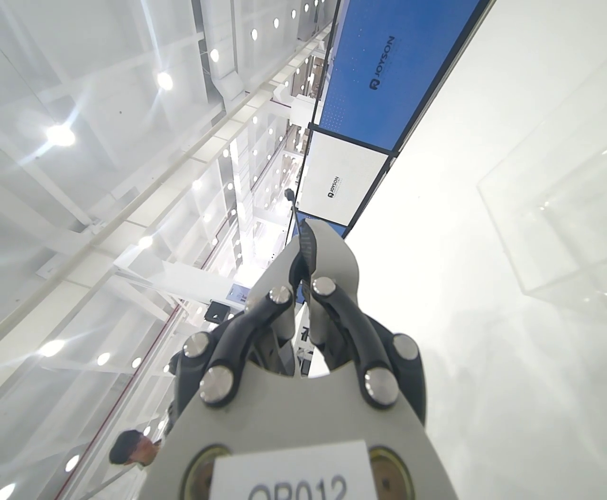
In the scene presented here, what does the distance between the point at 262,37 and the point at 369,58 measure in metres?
8.33

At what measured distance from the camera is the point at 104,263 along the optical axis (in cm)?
483.1

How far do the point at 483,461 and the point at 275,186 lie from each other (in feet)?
28.66

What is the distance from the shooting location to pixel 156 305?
683.1 centimetres

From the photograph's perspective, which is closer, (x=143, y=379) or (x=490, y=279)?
(x=490, y=279)

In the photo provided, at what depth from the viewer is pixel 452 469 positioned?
146 millimetres

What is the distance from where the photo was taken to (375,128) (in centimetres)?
222.6

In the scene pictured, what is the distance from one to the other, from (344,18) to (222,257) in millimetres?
7640

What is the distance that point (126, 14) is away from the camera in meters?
4.26

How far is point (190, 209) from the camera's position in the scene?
690.3 cm

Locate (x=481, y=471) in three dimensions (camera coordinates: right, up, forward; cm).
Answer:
(10.6, -14.2, 12.9)

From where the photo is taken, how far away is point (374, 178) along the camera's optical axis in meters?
2.64

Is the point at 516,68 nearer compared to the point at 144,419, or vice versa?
the point at 516,68

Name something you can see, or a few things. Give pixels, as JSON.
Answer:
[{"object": "black zip tie", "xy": [289, 194]}, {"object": "clear box", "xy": [545, 227]}]

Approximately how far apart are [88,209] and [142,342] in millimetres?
4555

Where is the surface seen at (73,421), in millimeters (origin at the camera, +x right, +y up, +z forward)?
(-5964, -4637, 5257)

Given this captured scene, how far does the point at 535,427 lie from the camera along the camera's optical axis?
0.11 meters

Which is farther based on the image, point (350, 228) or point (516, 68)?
point (350, 228)
